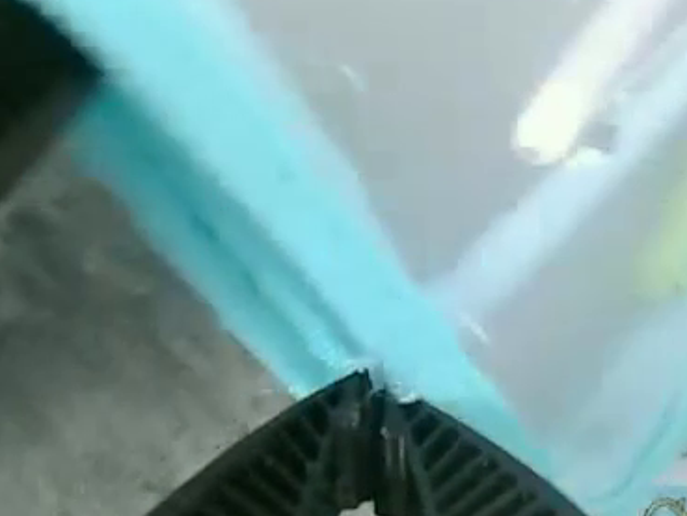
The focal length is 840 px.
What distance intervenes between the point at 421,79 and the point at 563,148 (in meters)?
0.04

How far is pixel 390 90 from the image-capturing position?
0.18 metres

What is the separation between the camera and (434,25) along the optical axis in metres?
0.18

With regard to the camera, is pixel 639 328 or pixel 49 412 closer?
pixel 639 328

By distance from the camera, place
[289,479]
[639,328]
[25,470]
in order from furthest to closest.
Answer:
[25,470], [639,328], [289,479]

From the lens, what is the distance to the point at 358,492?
11.4 centimetres

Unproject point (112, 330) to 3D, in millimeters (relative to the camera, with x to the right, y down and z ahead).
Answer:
(-53, 17, 202)

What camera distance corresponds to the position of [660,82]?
0.605 ft

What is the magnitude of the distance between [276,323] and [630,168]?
9.4cm

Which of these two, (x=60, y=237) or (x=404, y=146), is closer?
(x=404, y=146)

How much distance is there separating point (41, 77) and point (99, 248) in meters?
0.10

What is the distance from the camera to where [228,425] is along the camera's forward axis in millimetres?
203

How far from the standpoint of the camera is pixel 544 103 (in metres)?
0.18

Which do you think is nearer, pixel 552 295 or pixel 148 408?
pixel 552 295

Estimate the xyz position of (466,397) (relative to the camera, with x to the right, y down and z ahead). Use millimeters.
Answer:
(18, 21, 122)

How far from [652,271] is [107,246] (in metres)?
0.12

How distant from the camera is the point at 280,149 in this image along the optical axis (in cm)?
10.4

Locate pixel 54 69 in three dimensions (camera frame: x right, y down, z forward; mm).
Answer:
(-35, -23, 109)

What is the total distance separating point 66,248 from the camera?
0.664 ft

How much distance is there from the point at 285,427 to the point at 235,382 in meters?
0.09

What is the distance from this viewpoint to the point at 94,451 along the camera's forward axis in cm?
20.2

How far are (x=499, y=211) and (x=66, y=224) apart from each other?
99 millimetres

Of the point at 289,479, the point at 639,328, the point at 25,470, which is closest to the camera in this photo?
the point at 289,479
